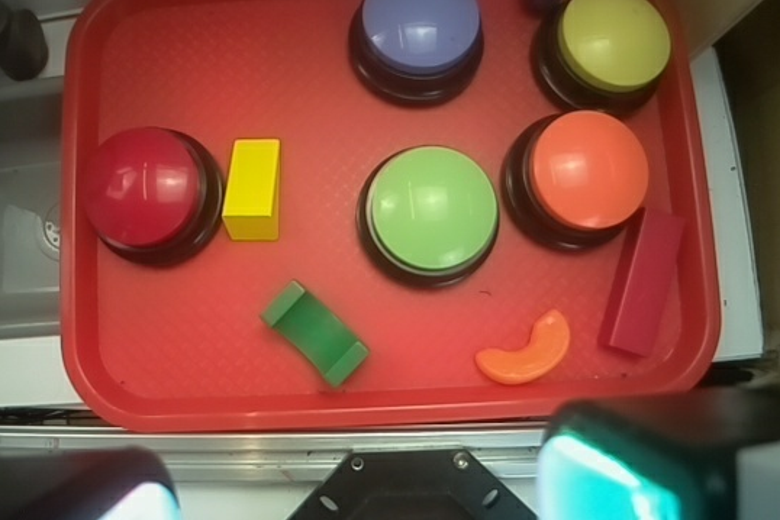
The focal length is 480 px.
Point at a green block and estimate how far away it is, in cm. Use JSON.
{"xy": [313, 332], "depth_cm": 27.3}
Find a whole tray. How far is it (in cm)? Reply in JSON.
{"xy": [213, 68], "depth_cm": 30.3}
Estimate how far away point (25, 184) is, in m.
0.30
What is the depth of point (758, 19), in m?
0.28
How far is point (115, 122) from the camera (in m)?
0.30
